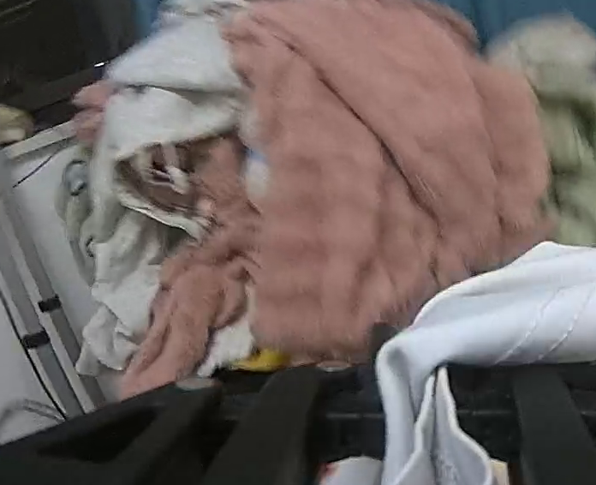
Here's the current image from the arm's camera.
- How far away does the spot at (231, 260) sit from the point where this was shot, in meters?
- 0.932 m or so.
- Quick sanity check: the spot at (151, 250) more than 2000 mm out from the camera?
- No
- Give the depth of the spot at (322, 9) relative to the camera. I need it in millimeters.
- Depth: 888 mm.
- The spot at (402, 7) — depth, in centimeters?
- About 98.1 cm.
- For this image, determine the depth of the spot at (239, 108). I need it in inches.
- I'd estimate 35.3 in.
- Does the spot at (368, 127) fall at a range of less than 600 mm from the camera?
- No
